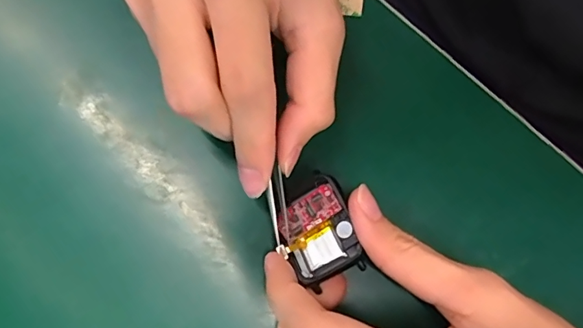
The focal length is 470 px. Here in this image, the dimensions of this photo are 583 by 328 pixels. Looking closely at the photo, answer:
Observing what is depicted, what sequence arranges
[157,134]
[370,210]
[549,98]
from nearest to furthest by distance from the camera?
[370,210]
[157,134]
[549,98]

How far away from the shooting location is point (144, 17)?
0.594 feet

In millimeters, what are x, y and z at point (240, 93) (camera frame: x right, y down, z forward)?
(-19, -26, 173)

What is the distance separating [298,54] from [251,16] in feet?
0.114

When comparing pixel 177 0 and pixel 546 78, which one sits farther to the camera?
pixel 546 78

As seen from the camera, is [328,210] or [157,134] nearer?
[328,210]

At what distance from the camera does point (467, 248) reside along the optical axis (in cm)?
22.2

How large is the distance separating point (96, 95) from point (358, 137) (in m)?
0.133

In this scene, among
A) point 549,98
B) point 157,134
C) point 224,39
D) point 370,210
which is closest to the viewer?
point 224,39

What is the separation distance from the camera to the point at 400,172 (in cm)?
23.2

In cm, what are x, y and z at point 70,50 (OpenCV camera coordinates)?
(-11.4, -5.8, 24.1)

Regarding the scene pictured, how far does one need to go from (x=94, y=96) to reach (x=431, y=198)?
0.175 metres

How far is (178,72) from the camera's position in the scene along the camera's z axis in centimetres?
17.1

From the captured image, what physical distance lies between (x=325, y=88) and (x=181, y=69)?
2.43 inches

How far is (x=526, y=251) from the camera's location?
0.226m

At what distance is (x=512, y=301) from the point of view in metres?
0.173

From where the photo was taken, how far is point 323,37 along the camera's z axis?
0.194 metres

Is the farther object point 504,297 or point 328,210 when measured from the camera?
point 328,210

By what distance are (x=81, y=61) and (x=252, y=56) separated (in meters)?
0.117

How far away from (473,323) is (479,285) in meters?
0.014

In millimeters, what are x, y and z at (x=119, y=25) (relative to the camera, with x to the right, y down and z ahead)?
(-91, -73, 247)

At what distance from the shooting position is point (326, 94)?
0.653 feet

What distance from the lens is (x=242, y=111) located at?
18.0 centimetres
